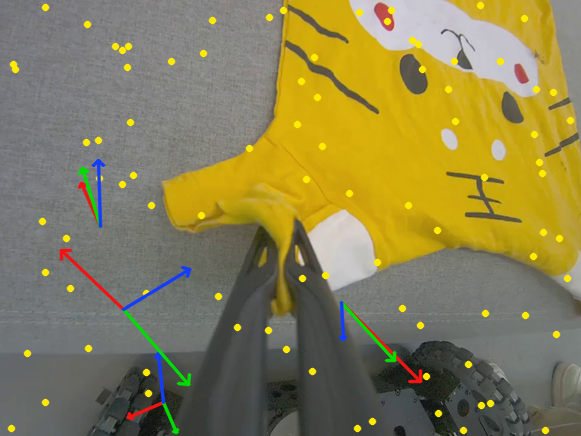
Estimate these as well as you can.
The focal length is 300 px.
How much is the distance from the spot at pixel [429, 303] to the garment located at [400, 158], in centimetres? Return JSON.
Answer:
{"answer_cm": 12.6}
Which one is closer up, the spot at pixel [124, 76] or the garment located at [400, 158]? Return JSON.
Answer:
{"answer": "spot at pixel [124, 76]"}
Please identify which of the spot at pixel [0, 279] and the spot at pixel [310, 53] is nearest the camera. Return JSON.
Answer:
{"answer": "spot at pixel [0, 279]"}
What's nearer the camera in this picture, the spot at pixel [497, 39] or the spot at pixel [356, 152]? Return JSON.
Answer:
{"answer": "spot at pixel [356, 152]"}
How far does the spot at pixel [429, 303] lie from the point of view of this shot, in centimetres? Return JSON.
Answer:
{"answer_cm": 25.5}
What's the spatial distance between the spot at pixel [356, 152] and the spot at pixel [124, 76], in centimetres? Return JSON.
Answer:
{"answer_cm": 15.4}
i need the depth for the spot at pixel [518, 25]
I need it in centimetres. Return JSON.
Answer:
{"answer_cm": 31.1}
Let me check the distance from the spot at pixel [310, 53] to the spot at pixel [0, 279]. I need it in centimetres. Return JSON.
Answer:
{"answer_cm": 23.4}
